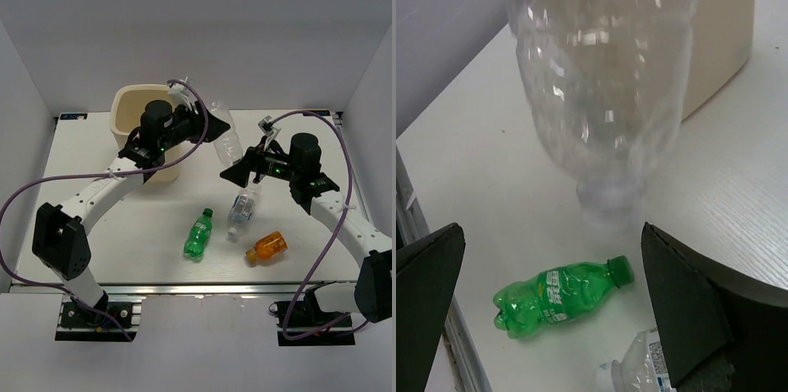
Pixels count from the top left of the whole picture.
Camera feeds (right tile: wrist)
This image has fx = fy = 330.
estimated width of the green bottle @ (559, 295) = 57 mm.
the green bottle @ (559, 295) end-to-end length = 164 mm.
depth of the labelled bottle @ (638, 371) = 274 mm.
